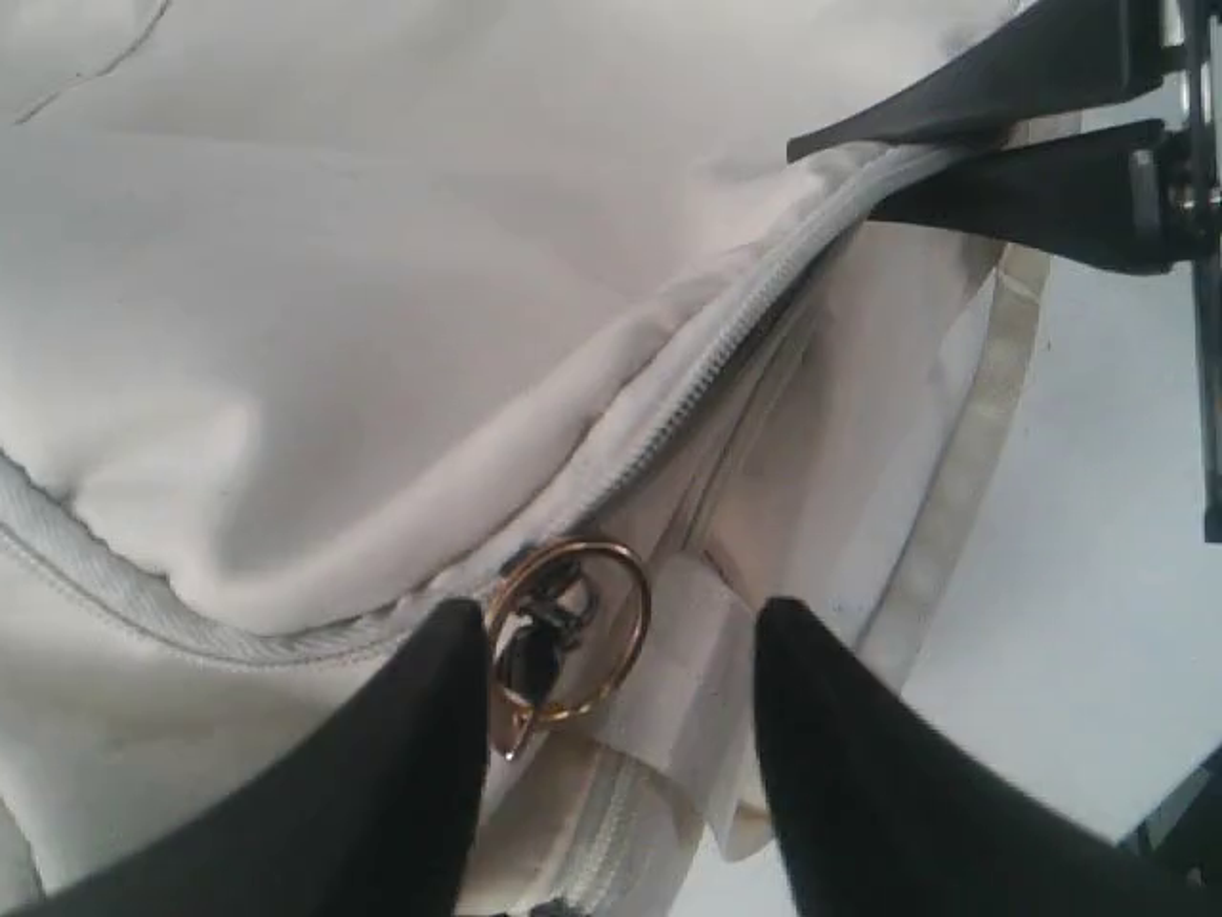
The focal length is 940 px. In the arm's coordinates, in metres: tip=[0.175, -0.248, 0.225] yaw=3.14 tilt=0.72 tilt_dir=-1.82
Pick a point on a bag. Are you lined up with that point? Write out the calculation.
Bag: at (676, 419)
Spot straight below the gripper: (578, 681)
Offset right in the image ≈ 0.014 m
Offset up in the image ≈ 0.040 m
Image right, in the arm's axes = (cos(yaw), sin(yaw)) = (cos(3.14), sin(3.14)) = (-1.000, 0.002)
Image up, in the arm's axes = (-sin(yaw), cos(yaw)) = (-0.002, -1.000)
Move = offset right · image right + offset up · image up = 0.014 · (-1.000, 0.002) + 0.040 · (-0.002, -1.000) = (-0.014, -0.040) m
Target = tip + move = (0.175, -0.248) + (-0.014, -0.040) = (0.161, -0.288) m
Distance to move = √((-0.014)² + (-0.040)²) = 0.042 m
Lined up (within 0.02 m)? 0.042 ≥ 0.02, so no
